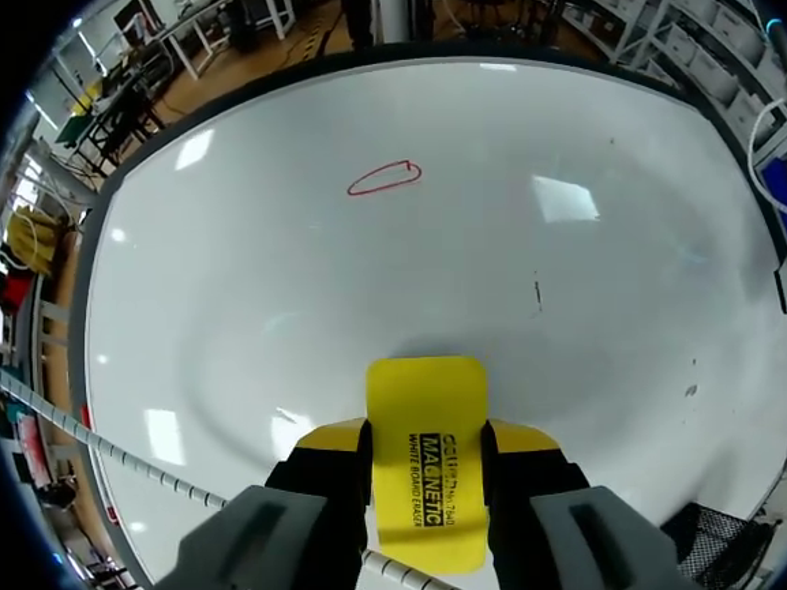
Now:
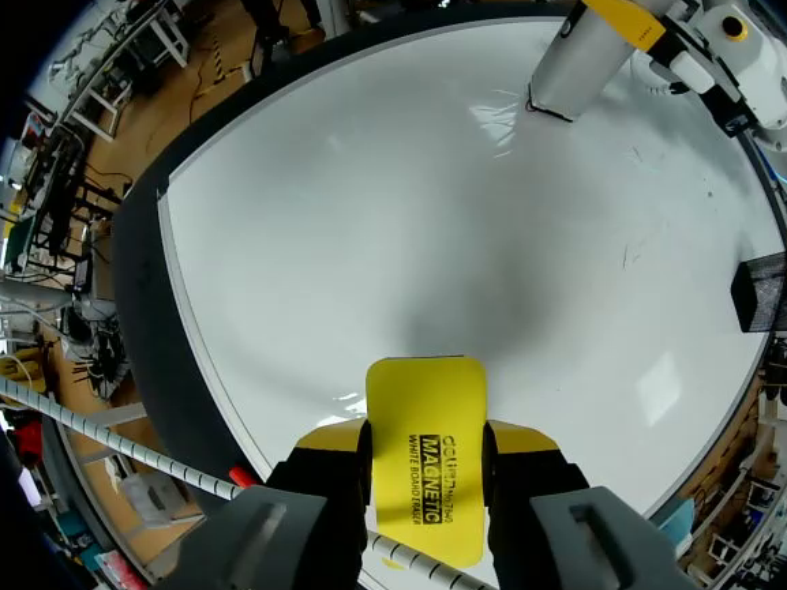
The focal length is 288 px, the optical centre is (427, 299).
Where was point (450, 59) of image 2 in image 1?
[323, 111]
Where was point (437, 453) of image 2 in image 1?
moved
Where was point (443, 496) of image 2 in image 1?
moved
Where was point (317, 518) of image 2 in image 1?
on the gripper
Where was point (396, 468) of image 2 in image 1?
moved
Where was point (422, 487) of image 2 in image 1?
moved
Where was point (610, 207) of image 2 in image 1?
hidden
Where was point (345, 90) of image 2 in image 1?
[218, 143]
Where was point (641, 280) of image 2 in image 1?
hidden
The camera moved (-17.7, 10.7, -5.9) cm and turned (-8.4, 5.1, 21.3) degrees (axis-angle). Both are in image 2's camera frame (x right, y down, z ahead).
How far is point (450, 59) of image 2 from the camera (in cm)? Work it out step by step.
Match in image 1: (323, 111)
Lens distortion: too large to triangulate
Depth ≈ 21.2 cm
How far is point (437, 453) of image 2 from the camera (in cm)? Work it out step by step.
Match in image 1: it moved, so can't triangulate
Depth ≈ 10.0 cm
